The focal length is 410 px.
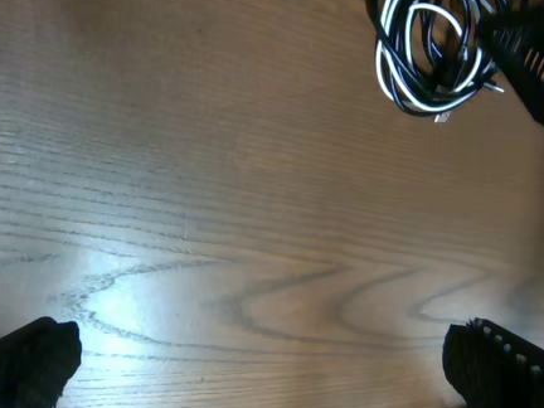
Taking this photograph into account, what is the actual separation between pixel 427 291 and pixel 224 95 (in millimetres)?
277

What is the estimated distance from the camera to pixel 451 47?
295mm

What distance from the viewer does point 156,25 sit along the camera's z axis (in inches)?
8.75

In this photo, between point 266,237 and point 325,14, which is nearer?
point 325,14

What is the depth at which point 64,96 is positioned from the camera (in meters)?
0.218

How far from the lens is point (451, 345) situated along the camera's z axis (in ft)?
0.306

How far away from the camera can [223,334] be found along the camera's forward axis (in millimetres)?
320

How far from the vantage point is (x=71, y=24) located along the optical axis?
20.7 cm

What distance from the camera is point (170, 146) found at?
0.250 m

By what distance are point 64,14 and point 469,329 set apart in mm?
225

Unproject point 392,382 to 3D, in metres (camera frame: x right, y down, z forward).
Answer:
(0.125, 0.186, 0.431)

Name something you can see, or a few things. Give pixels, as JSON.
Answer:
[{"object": "cables", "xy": [432, 44]}]

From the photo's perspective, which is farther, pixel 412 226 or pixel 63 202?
pixel 412 226

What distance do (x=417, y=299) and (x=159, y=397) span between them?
0.814 ft

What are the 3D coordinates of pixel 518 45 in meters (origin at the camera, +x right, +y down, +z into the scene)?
(0.140, -0.090, 0.232)

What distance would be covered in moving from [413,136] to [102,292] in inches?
10.03

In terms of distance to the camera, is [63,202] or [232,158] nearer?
[63,202]

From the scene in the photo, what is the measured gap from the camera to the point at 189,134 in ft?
0.827
